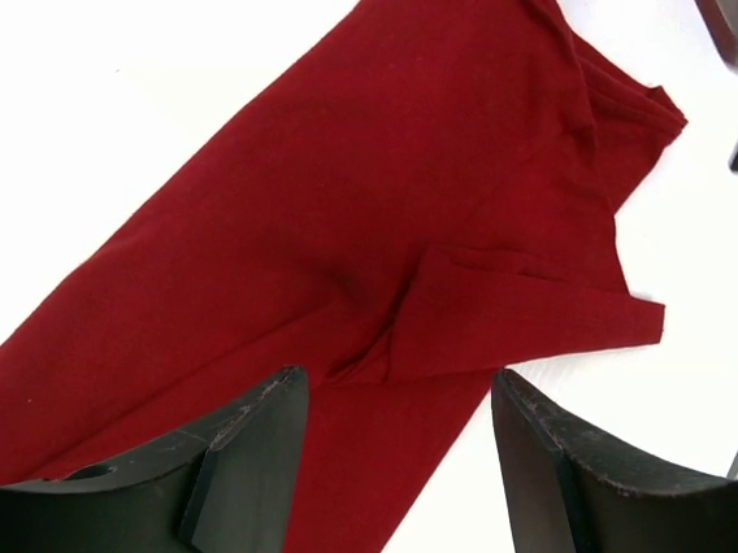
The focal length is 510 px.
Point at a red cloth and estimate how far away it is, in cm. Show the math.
Position in the image: (394, 227)
Edge pixels: (205, 147), (461, 428)
Span in pixels = √((461 - 205)² + (428 - 147)²) = 380 px
Actual span ≈ 19.1 cm
Depth = focal length · actual span / span in pixels = 510 · 19.1 / 380 = 25.6 cm
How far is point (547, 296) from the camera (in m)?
0.293
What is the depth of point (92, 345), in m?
0.213
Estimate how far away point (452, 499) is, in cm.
28.7
